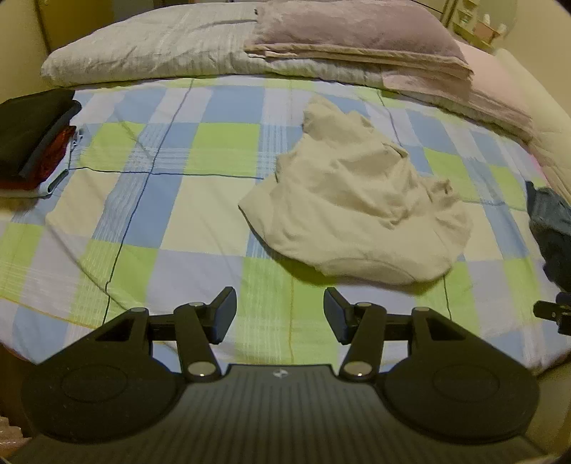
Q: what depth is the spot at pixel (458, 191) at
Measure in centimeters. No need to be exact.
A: 56 centimeters
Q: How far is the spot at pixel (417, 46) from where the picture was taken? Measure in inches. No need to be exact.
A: 24 inches
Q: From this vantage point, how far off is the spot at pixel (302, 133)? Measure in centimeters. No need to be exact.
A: 59 centimeters
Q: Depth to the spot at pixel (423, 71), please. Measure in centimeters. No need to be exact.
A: 67 centimeters
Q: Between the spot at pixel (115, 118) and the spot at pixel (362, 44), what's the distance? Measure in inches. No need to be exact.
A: 28 inches
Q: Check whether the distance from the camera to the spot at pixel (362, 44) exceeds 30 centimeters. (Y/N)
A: Y
